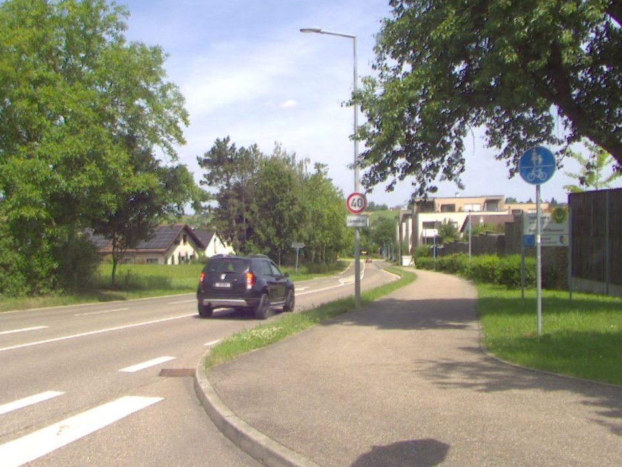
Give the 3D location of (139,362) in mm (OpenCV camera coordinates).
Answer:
(-2564, 1849, 9306)

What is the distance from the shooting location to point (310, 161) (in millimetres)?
74491

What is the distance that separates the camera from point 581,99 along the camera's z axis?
46.3ft

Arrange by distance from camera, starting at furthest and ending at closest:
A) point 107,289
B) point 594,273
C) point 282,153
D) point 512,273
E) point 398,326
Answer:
1. point 282,153
2. point 107,289
3. point 512,273
4. point 594,273
5. point 398,326

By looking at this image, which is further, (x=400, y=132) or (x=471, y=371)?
(x=400, y=132)

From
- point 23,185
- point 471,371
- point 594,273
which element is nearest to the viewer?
point 471,371

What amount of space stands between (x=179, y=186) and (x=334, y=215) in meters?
47.5

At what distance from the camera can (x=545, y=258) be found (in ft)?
88.0

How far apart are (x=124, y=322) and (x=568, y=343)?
9873 millimetres

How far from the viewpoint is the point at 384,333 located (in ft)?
39.3

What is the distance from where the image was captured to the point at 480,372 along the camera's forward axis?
24.0ft

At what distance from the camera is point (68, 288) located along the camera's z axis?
23253 mm

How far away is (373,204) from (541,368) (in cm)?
1146

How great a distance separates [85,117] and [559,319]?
20334 millimetres

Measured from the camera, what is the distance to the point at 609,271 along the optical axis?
22747 mm

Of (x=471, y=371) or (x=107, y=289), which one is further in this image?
(x=107, y=289)

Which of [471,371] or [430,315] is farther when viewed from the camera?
[430,315]

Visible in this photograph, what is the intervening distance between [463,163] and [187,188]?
17.6 m

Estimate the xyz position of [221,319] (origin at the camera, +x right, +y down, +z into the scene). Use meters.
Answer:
(-2.38, 2.17, 16.75)

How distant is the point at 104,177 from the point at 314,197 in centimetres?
5468

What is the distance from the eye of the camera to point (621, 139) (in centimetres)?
1242

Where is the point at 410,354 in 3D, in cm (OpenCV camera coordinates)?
(135, 161, 895)

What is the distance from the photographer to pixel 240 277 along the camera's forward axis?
15841mm
